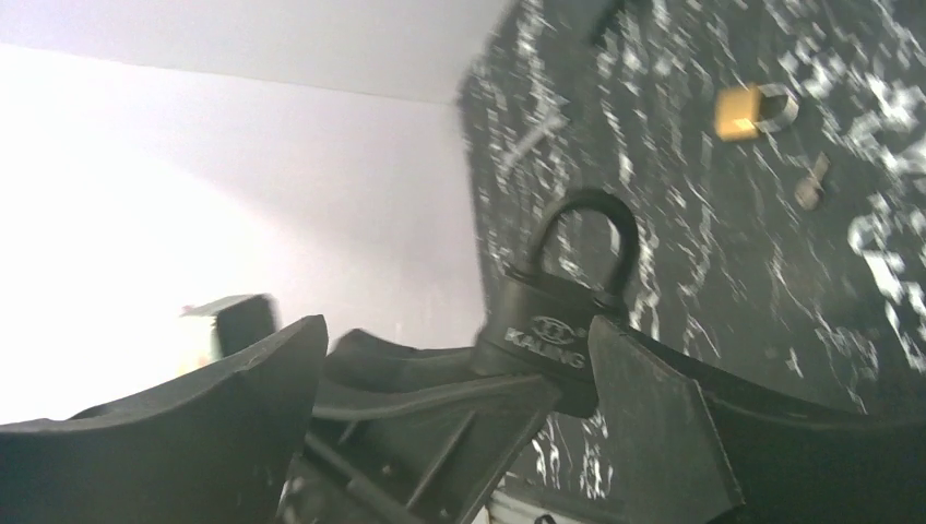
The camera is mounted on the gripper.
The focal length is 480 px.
**How far must the jaws travel forward to reach the level of the small silver key at 808,191?
a) 16.3 centimeters
b) 8.7 centimeters
c) 4.6 centimeters
d) 2.5 centimeters**
a

**How far apart are the jaw tips and the padlock at 532,338?
a) 5.3 centimeters
b) 7.9 centimeters
c) 17.4 centimeters
d) 11.7 centimeters**
a

**Tell me whether the small silver key at 808,191 is left or right of the end effector.
a) right
b) left**
a

